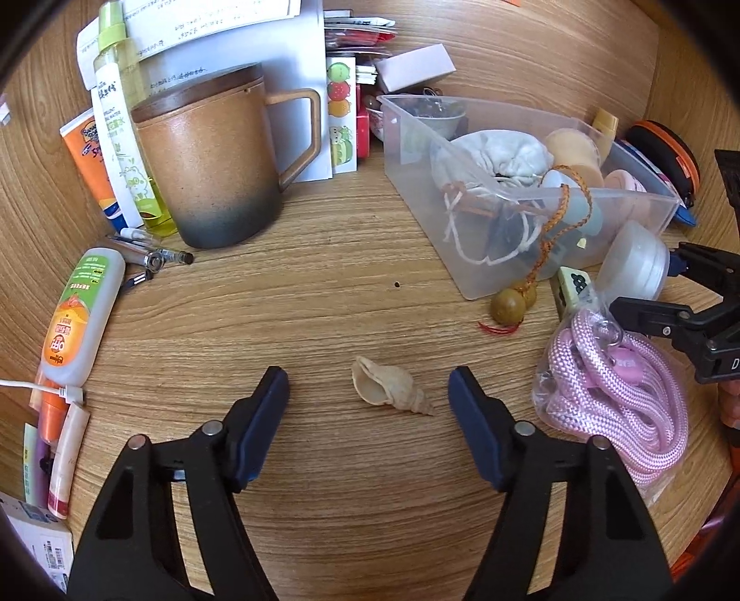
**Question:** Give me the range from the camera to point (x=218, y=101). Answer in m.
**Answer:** The distance from the camera to point (x=218, y=101) is 0.104 m.

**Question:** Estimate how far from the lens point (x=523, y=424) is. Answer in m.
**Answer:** Point (x=523, y=424) appears at a camera distance of 0.073 m.

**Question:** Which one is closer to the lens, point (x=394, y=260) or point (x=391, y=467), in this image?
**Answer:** Between point (x=394, y=260) and point (x=391, y=467), the one more in the foreground is point (x=391, y=467).

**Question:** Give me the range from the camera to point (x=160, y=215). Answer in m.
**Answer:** In this image, the depth of point (x=160, y=215) is roughly 0.174 m.

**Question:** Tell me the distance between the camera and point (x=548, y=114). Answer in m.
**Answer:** The estimated depth of point (x=548, y=114) from the camera is 0.209 m.

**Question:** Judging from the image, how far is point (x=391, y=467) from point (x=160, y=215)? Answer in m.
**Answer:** Between point (x=391, y=467) and point (x=160, y=215), the distance is 0.232 m.

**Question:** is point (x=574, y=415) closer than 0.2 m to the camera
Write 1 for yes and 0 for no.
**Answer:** 1

